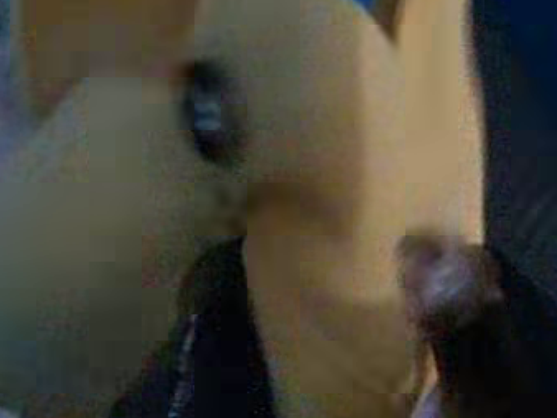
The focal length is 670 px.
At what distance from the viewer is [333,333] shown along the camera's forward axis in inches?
2.80

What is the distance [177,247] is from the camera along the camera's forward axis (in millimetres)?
95

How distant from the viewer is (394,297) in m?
0.07

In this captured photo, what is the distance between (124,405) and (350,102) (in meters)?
0.04

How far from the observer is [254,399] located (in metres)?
0.06

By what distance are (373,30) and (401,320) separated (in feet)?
0.10

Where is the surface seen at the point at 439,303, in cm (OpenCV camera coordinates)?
(1.8, 1.1, 7.4)

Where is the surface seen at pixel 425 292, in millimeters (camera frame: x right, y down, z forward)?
(16, 9, 74)

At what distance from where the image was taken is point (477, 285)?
75mm

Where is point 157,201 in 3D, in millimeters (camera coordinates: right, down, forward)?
(-17, -1, 95)

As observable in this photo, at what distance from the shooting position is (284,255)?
0.245ft

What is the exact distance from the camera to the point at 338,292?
0.239ft

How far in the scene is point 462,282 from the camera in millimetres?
75

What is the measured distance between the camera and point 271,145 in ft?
0.25
